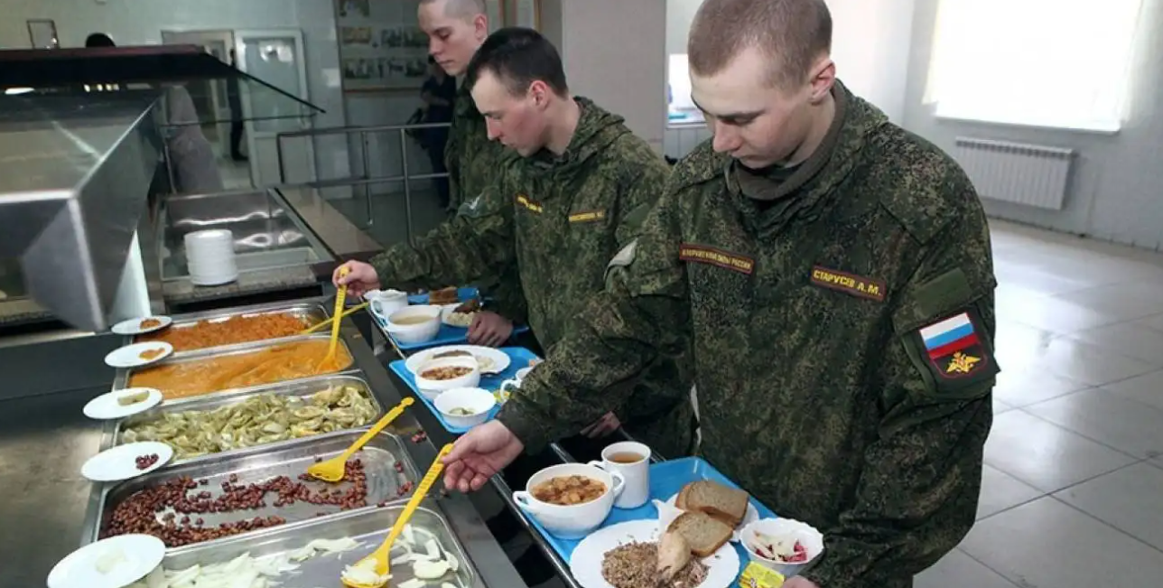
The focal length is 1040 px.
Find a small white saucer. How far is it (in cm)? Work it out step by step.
Pixel: (125, 462)
Edges: (80, 473), (172, 448)
Span in the image = √((172 − 80)² + (473 − 448)²) = 95 px
Physical span ≈ 15.3 cm
Distance = focal length × physical span ÷ span in the image = 1040 × 15.3 ÷ 95 = 167.5 cm
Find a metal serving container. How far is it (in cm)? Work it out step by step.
Pixel: (274, 467)
Edges: (100, 502), (412, 462)
Span in the image = √((412 − 100)² + (502 − 462)²) = 315 px
Physical span ≈ 53.0 cm
Distance = focal length × physical span ÷ span in the image = 1040 × 53.0 ÷ 315 = 175.0 cm
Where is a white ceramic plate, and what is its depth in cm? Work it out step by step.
Pixel: (469, 349)
Edges: (408, 358), (511, 359)
Span in the image = √((511 − 408)² + (359 − 358)²) = 103 px
Physical span ≈ 20.4 cm
Distance = focal length × physical span ÷ span in the image = 1040 × 20.4 ÷ 103 = 206.0 cm
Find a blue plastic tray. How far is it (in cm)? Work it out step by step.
Pixel: (658, 490)
Edges: (537, 530), (735, 483)
Span in the image = √((735 − 537)² + (530 − 483)²) = 204 px
Physical span ≈ 31.4 cm
Distance = focal length × physical span ÷ span in the image = 1040 × 31.4 ÷ 204 = 160.1 cm
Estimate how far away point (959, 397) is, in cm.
129.4
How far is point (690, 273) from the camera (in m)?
1.560
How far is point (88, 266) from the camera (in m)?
0.888
